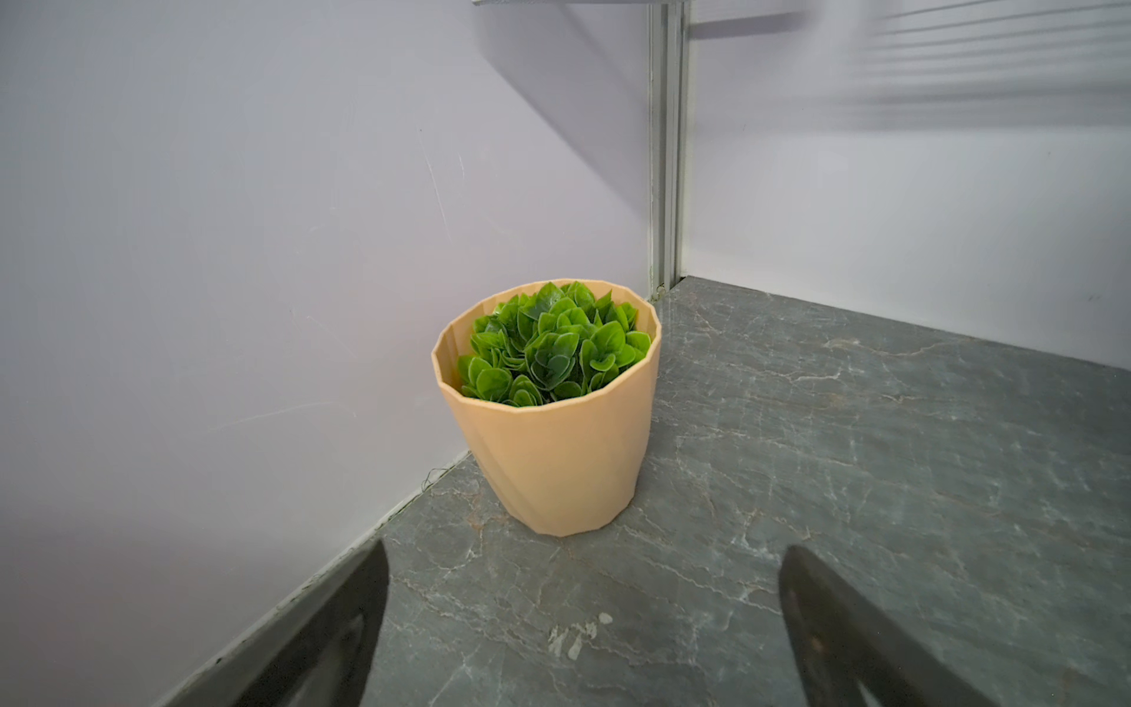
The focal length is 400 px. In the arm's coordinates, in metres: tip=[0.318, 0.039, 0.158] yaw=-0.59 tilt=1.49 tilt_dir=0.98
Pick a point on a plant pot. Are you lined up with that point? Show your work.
Plant pot: pixel (551, 465)
Spot straight below the gripper: below the image
Error right in the image ~ -0.015 m
Error up in the image ~ 0.097 m
Image right, in the arm's axes = (cos(yaw), sin(yaw)) = (cos(-0.59), sin(-0.59)) = (0.831, -0.556)
Image up, in the arm's axes = (-sin(yaw), cos(yaw)) = (0.556, 0.831)
Move = error right * image right + error up * image up = -0.015 * (0.831, -0.556) + 0.097 * (0.556, 0.831) = (0.041, 0.089) m
Target = tip + move = (0.318, 0.039) + (0.041, 0.089) = (0.359, 0.128) m
Distance to move = sqrt(0.041**2 + 0.089**2) = 0.098 m
Lined up (within 0.02 m)? 0.098 >= 0.02, so no
